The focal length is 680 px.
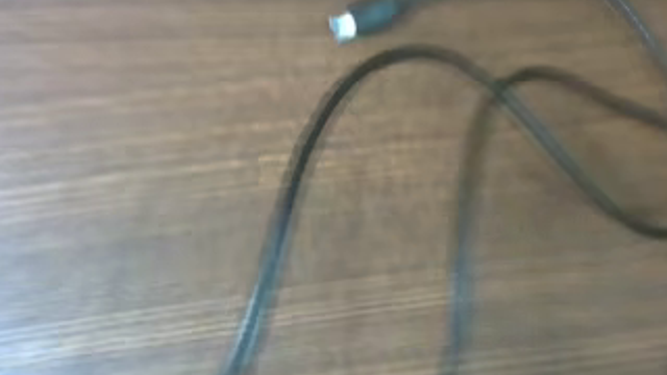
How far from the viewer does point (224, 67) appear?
237 millimetres

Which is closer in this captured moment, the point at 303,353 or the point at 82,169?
the point at 303,353

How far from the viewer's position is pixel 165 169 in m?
0.227

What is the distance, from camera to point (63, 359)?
0.690ft

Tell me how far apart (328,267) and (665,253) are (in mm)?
111

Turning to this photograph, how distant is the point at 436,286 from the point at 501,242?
2.6 centimetres

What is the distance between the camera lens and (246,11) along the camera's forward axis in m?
0.243

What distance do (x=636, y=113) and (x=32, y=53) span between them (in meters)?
0.205

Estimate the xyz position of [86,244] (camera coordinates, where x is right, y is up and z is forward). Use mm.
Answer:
(-73, -17, 220)

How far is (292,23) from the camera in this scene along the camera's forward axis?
0.791 feet

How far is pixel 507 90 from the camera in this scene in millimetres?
230

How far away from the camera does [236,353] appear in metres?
0.208

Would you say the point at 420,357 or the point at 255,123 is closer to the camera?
the point at 420,357

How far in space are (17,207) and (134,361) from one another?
0.199ft

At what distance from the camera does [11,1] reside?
0.248 metres

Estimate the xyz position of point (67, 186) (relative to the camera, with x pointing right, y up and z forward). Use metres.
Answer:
(-0.080, 0.000, 0.226)

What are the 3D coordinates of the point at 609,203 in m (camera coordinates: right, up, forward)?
(0.093, -0.005, 0.216)

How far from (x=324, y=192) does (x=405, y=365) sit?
0.198 ft

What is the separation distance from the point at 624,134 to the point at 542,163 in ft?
0.106

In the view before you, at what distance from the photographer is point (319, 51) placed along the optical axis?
0.237 m
